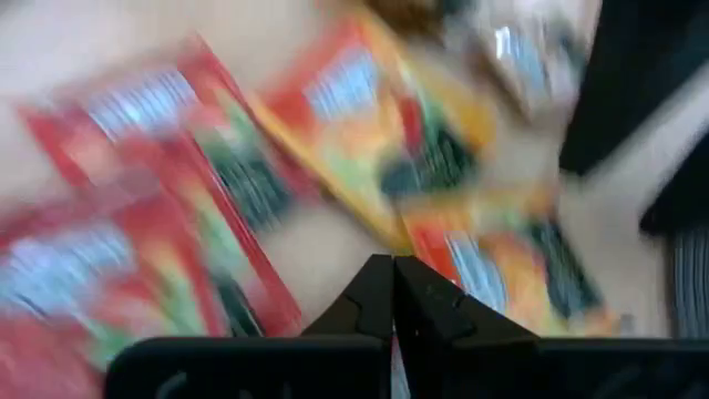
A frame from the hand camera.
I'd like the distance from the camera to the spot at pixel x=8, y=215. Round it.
about 4 in
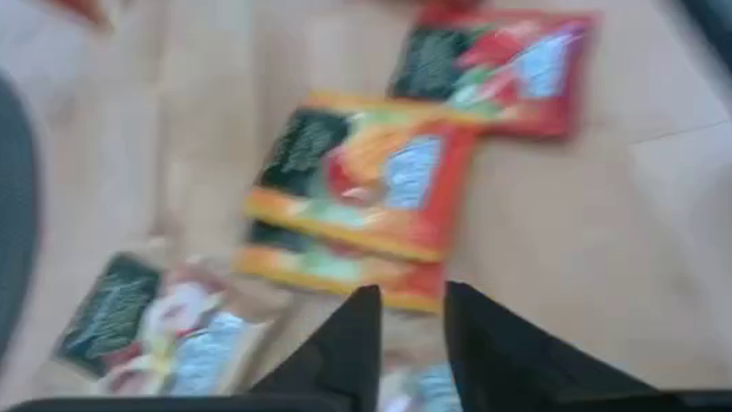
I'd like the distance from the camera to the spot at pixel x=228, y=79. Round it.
about 9 in
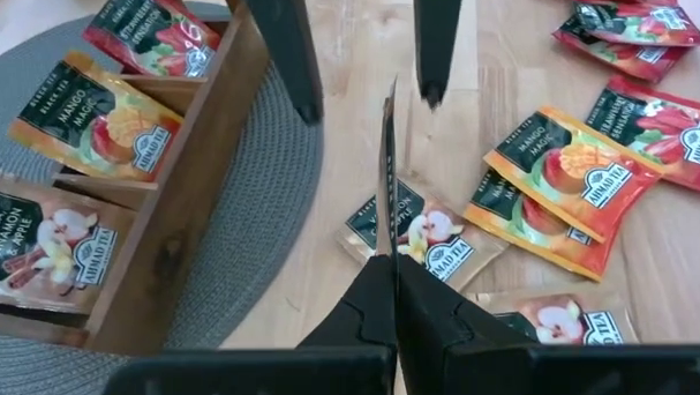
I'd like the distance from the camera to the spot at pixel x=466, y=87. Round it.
about 10 in
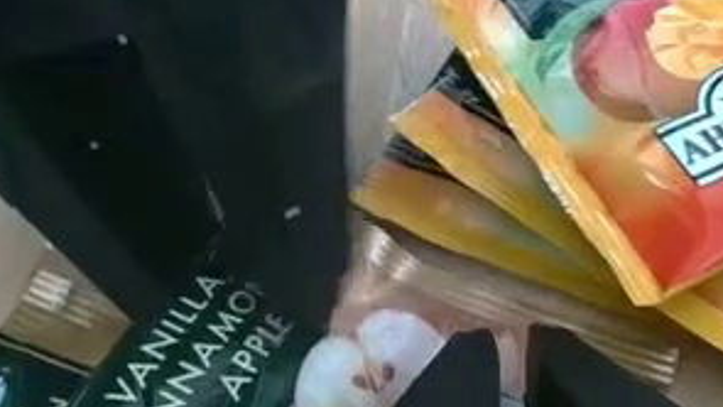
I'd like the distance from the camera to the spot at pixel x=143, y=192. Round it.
about 5 in
